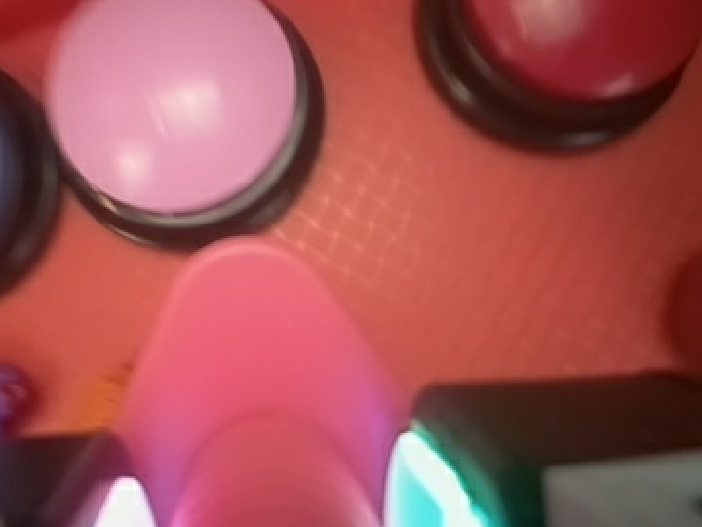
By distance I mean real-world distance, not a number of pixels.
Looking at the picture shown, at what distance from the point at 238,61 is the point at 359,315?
8.7cm

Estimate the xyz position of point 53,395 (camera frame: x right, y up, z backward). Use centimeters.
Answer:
(-9.7, -4.4, -20.2)

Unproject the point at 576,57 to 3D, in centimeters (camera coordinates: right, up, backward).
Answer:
(6.4, 5.8, -18.7)

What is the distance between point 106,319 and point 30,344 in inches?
1.08

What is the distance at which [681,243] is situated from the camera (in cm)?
22.1

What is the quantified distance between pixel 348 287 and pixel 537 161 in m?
0.076

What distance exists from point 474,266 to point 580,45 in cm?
7.3

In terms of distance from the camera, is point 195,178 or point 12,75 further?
point 12,75

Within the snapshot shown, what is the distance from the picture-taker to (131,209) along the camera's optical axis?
17.9cm

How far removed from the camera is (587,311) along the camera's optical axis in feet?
0.712

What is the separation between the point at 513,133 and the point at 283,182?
7.5 cm

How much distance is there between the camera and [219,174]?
0.584 feet

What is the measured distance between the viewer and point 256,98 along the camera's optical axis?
0.590 feet

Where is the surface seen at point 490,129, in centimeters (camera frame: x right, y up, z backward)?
(4.5, 4.3, -21.2)

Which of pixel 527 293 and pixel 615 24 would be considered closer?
pixel 615 24

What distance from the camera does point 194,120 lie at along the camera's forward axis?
177 millimetres

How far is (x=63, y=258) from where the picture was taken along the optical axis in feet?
0.671

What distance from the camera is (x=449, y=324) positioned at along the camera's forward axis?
8.37 inches

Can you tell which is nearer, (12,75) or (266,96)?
(266,96)

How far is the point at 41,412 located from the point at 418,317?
128mm

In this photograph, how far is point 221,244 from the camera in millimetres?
201
